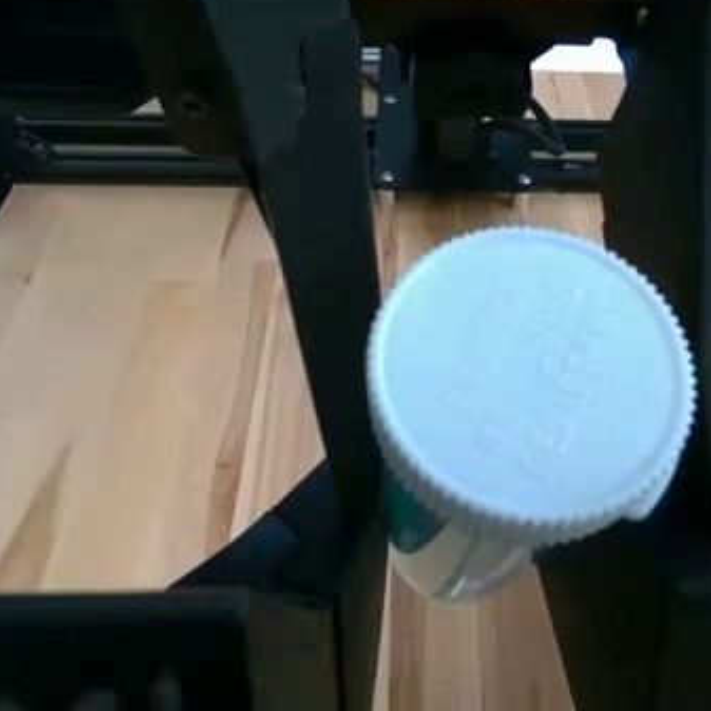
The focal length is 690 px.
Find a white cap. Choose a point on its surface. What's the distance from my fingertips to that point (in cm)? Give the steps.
Where the fingertips would meet: pixel (463, 448), depth ≈ 10.9 cm
White cap: pixel (532, 363), depth ≈ 6.3 cm
Ahead = object depth − fingertip depth = 6.3 − 10.9 = -4.6 cm
Right of the fingertips ≈ 0.2 cm
Down from the fingertips ≈ -1.6 cm
Total distance = √(ahead² + right² + down²) = √((-4.6)² + 0.2² + (-1.6)²) = 4.9 cm
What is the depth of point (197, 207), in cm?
53.6
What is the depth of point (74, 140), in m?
0.56
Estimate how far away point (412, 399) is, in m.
0.06
